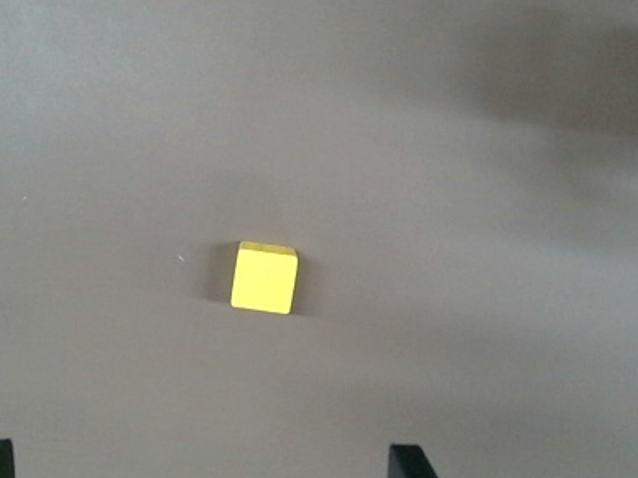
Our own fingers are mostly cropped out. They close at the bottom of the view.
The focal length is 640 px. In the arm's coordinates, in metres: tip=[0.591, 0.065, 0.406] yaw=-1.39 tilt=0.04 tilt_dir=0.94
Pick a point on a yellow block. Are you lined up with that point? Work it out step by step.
Yellow block: pixel (265, 271)
Where the gripper would land: (243, 263)
Gap right in the picture ≈ 0.018 m
Gap up in the picture ≈ -0.007 m
Picture right, in the arm's axes = (cos(yaw), sin(yaw)) = (cos(-1.39), sin(-1.39)) = (0.180, -0.984)
Picture up, in the arm's axes = (-sin(yaw), cos(yaw)) = (0.984, 0.180)
Move = gap right * picture right + gap up * picture up = 0.018 * (0.180, -0.984) + (-0.007) * (0.984, 0.180) = (-0.004, -0.019) m
Goal = tip + move = (0.591, 0.065) + (-0.004, -0.019) = (0.587, 0.046) m
Distance to move = sqrt((-0.004)^2 + (-0.019)^2) = 0.019 m
Lined up (within 0.02 m)? 0.019 < 0.02, so yes
